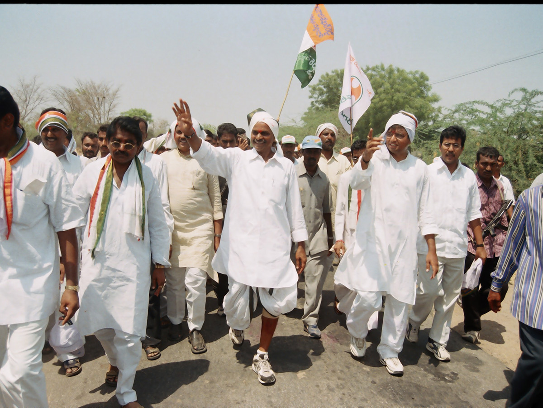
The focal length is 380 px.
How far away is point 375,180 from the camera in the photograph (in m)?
3.88

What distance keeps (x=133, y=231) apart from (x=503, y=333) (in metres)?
4.69

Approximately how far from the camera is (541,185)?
2695mm

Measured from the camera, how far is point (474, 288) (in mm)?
4492

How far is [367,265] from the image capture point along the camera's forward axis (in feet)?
12.6

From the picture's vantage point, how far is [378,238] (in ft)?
12.6

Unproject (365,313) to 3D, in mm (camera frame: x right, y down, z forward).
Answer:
(944, 1094, 3838)

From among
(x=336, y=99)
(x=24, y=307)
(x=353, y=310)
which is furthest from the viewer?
(x=336, y=99)

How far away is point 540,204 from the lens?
265 centimetres

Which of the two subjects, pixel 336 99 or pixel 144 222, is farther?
pixel 336 99

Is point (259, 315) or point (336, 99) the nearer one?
point (259, 315)

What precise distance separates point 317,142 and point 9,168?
10.8ft

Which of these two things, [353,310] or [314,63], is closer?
[353,310]

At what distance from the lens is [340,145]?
77.7 ft

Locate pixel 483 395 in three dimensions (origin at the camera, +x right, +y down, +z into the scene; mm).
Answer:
(1912, 1725, 3436)

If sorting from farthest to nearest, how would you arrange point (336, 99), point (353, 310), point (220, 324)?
point (336, 99)
point (220, 324)
point (353, 310)

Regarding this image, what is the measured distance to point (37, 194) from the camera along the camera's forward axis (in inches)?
93.6

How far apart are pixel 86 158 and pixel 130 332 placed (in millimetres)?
2821

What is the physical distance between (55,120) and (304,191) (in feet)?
9.41

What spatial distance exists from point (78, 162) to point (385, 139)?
3.39 metres

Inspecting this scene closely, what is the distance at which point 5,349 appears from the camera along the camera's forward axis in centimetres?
239

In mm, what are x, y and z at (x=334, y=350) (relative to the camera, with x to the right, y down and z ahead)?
(674, 1575, 4105)

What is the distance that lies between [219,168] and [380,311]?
10.4ft
